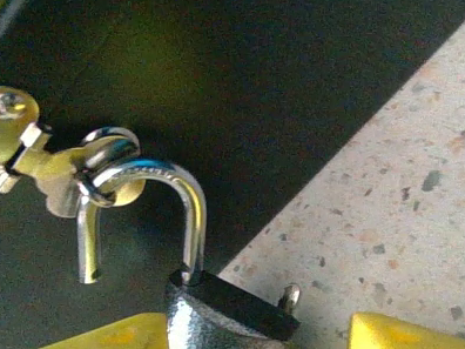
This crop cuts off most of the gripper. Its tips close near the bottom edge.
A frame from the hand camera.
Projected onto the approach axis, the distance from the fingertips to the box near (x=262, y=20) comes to 3 centimeters.
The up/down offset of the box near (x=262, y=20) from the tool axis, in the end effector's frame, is 6 centimeters up.
